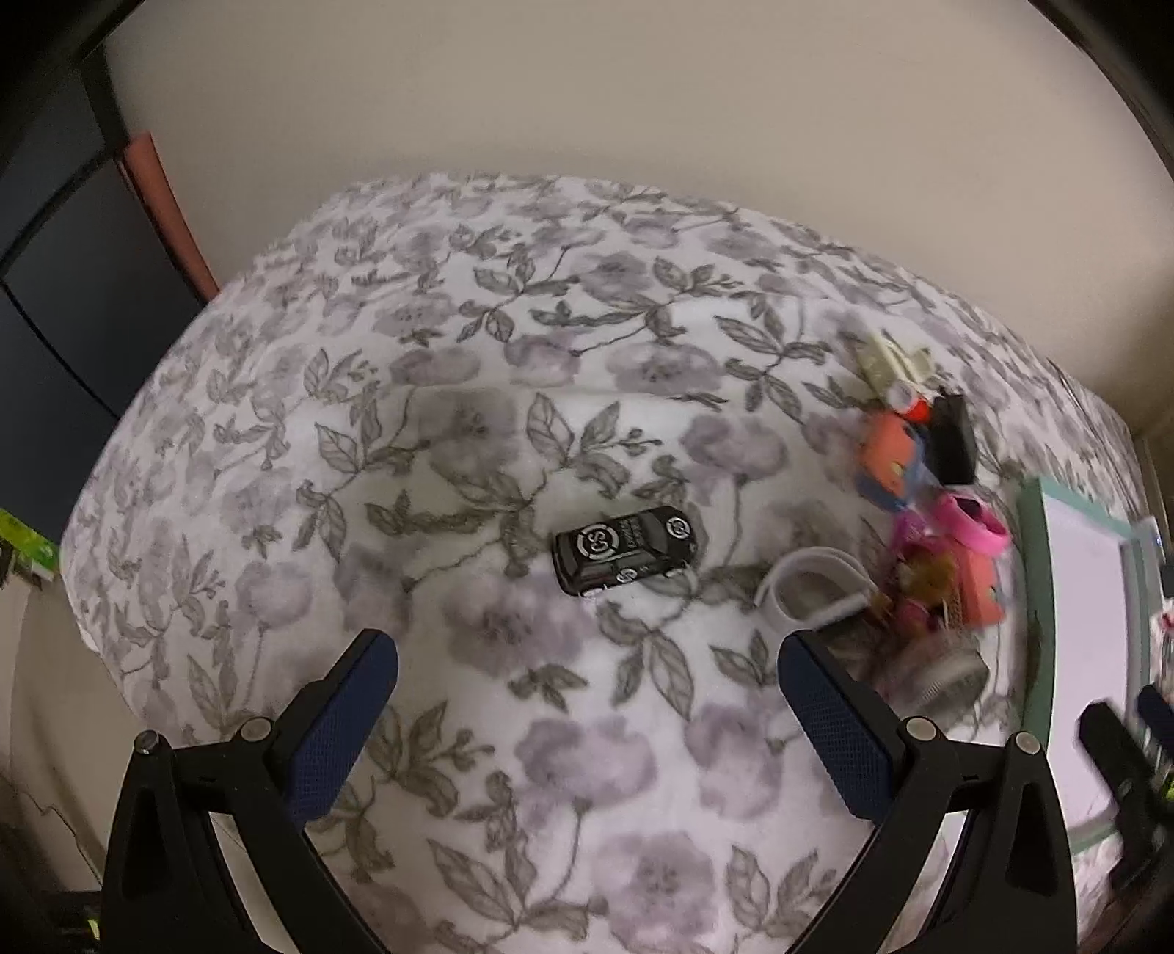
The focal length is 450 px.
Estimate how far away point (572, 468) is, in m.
0.257
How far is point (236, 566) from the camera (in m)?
0.236
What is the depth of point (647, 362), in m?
0.292
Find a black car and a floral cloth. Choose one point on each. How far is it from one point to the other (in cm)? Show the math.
Black car: at (624, 552), depth ≈ 20.7 cm
Floral cloth: at (456, 354), depth ≈ 30.4 cm
Gap across the image ≈ 17.1 cm
Depth gap = 30.4 - 20.7 = 9.7 cm
Total distance = √(gap across the image² + depth gap²) = √(17.1² + 9.7²) = 19.7 cm
